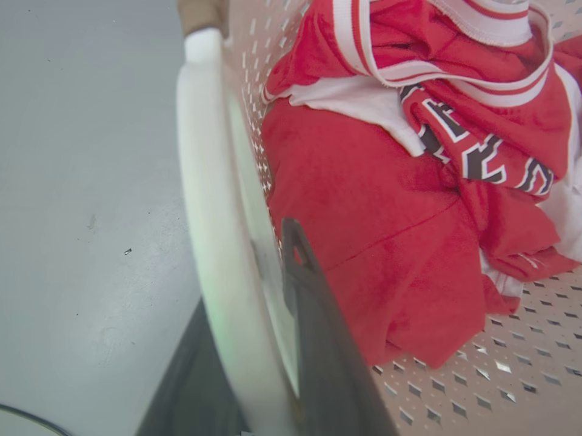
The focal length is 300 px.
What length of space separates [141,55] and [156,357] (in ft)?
1.207

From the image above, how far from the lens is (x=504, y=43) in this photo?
0.179 meters

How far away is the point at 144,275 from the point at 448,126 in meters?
0.346

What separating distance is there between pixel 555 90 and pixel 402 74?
4.19 inches

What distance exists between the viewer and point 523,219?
0.689ft

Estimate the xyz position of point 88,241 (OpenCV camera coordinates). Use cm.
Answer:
(-24.1, 2.9, 34.3)

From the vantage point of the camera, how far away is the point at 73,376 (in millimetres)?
358

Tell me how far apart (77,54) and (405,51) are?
36.0cm

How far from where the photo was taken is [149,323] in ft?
1.187

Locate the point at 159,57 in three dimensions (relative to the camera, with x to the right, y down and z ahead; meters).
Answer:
(-0.153, -0.189, 0.334)

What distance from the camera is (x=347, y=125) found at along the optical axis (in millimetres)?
206

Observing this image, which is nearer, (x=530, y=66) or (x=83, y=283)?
(x=530, y=66)

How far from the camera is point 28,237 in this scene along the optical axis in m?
0.335

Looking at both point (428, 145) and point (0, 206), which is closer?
point (428, 145)

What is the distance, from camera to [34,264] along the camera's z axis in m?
0.339

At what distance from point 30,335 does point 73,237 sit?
13.8 centimetres

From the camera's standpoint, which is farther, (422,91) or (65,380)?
(65,380)

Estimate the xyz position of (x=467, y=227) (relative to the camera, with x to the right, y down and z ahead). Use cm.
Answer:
(12.4, 0.7, 21.4)

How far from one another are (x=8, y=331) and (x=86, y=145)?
0.829ft

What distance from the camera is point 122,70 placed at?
330mm

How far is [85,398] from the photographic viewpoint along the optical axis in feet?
1.191
